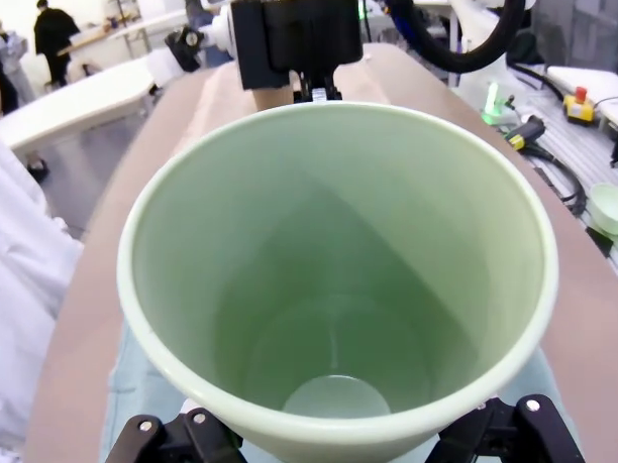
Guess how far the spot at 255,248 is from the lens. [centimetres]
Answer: Roughly 13.1 centimetres from the viewpoint.
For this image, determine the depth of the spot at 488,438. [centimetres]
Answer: 8.2 centimetres from the camera.
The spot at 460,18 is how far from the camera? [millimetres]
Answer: The depth is 720 millimetres.
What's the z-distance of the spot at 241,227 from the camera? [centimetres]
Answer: Around 12.2 centimetres.
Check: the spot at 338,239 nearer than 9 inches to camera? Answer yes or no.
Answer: yes
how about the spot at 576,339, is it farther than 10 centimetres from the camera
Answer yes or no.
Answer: yes
